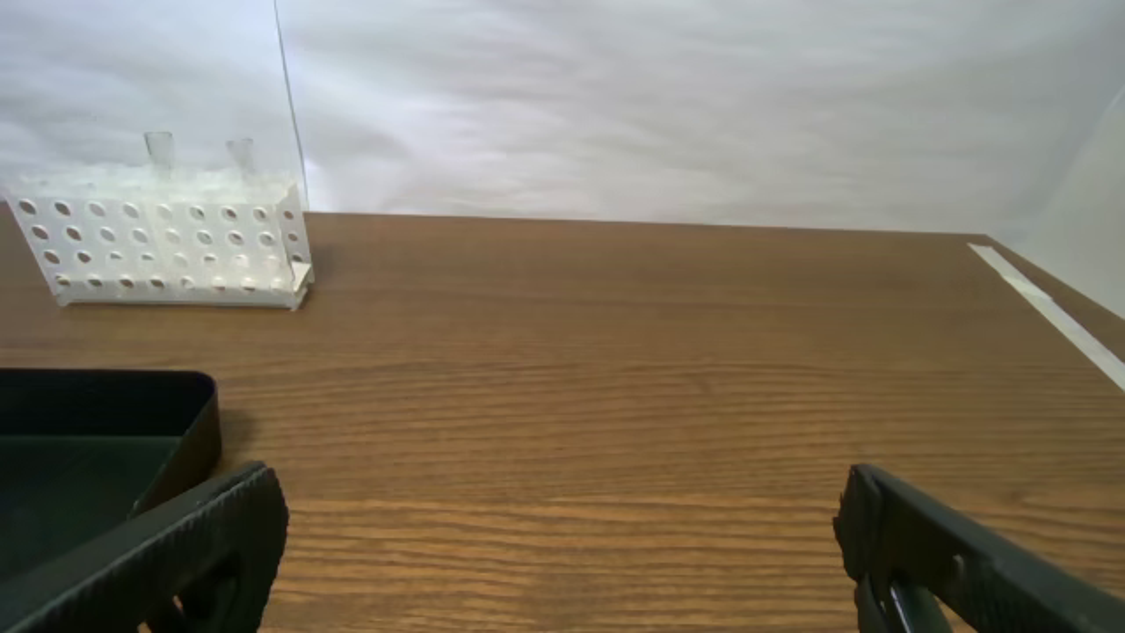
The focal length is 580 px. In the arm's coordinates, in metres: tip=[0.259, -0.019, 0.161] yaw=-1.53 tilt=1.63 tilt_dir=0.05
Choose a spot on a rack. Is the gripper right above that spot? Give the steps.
Rack: at (167, 248)
Spot straight below the gripper: below the image
Offset right in the image ~ -0.303 m
Offset up in the image ~ 0.296 m
Image right, in the arm's axes = (cos(yaw), sin(yaw)) = (cos(-1.53), sin(-1.53)) = (0.041, -0.999)
Image up, in the arm's axes = (-sin(yaw), cos(yaw)) = (0.999, 0.041)
Move = offset right * image right + offset up * image up = -0.303 * (0.041, -0.999) + 0.296 * (0.999, 0.041) = (0.283, 0.315) m
Goal = tip + move = (0.259, -0.019) + (0.283, 0.315) = (0.542, 0.296) m
Distance to move = sqrt(0.283**2 + 0.315**2) = 0.423 m
Lined up (within 0.02 m)? 0.423 >= 0.02, so no
